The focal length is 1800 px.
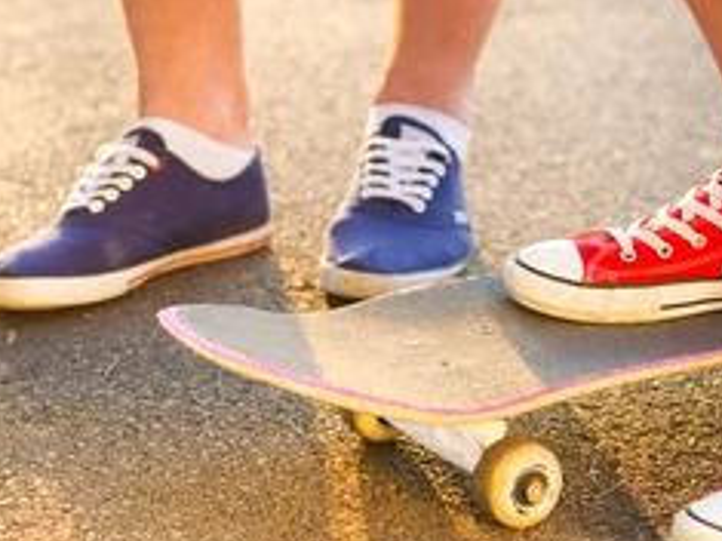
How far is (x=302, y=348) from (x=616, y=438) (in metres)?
0.40

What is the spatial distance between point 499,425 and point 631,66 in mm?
1762

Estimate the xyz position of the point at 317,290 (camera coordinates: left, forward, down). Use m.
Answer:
(0.06, 2.56, 0.03)

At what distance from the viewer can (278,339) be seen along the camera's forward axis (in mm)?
2032

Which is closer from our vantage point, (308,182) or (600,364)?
(600,364)

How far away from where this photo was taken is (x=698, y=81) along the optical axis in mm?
3419

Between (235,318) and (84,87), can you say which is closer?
(235,318)

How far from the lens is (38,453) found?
2.11m

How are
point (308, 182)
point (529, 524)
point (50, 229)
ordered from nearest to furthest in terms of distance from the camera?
1. point (529, 524)
2. point (50, 229)
3. point (308, 182)

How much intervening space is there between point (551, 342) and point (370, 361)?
0.21 meters

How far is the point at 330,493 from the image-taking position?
2006 millimetres

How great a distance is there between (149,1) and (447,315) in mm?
743

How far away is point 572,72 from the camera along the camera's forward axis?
3519mm

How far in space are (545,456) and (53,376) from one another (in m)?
0.72

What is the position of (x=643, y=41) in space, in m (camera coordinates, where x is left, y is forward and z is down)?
(-0.58, 3.68, -0.47)

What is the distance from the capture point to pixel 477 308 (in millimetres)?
2142

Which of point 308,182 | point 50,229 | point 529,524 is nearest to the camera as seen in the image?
point 529,524

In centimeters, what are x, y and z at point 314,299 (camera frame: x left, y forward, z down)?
(6, 253, 4)

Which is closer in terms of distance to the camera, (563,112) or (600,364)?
(600,364)

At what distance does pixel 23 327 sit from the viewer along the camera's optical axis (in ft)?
8.06

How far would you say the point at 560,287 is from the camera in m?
2.07

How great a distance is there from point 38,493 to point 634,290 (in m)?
0.71

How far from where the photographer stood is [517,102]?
3.36 metres
